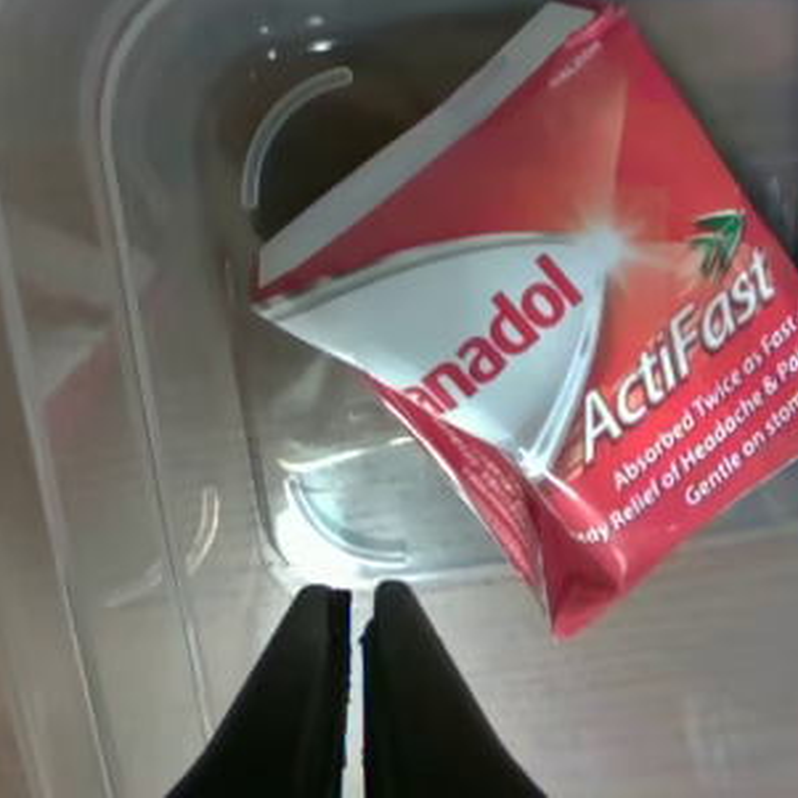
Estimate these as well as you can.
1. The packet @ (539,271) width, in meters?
0.074 meters
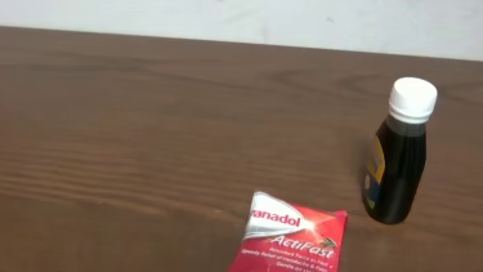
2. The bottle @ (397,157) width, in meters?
0.037 meters
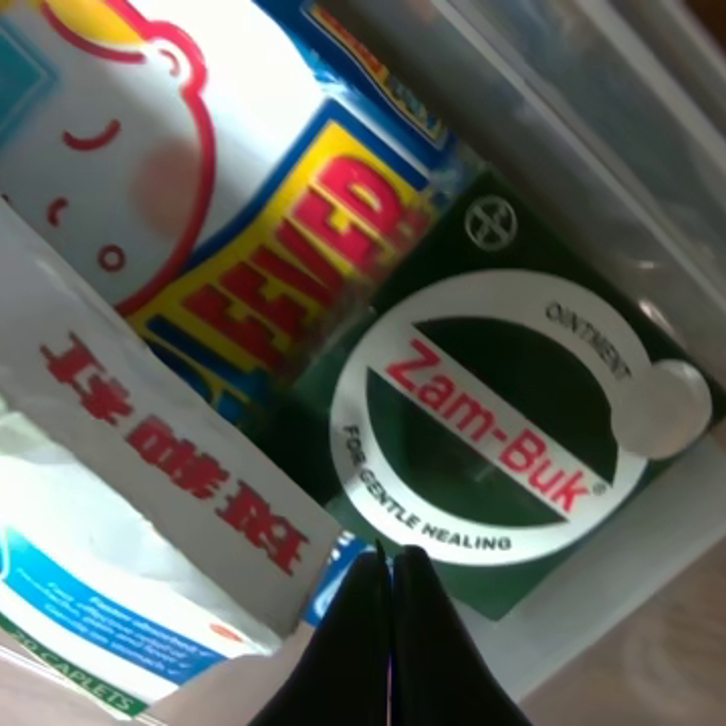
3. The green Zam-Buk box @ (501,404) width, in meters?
0.063 meters
